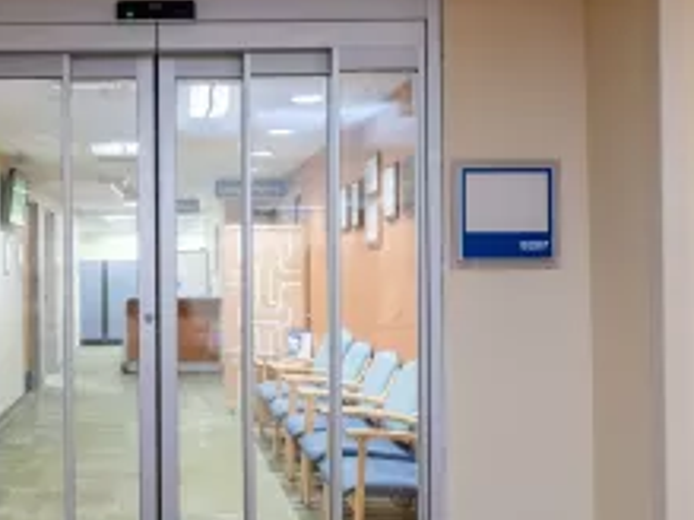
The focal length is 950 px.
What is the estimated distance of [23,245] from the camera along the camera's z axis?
4098 millimetres

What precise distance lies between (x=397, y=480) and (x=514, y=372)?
689 mm

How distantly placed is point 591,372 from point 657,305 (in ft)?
2.25

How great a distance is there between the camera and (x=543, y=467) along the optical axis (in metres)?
4.35

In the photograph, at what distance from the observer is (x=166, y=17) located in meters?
4.06

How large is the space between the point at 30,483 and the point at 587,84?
3016mm

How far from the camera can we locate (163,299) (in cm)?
414

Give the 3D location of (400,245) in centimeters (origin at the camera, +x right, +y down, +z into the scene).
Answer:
(21, -6, 433)

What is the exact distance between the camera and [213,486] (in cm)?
418

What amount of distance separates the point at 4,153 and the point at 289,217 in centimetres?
132

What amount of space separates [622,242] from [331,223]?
1158mm

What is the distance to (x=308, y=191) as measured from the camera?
429 cm

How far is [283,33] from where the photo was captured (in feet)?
13.8

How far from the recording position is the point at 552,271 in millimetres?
4378

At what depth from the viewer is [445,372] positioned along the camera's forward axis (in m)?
4.26

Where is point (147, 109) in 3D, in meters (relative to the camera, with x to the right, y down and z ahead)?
(-0.89, -0.67, 4.14)

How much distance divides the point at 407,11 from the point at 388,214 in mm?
882

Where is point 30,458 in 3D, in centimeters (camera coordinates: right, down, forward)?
(-143, 90, 407)
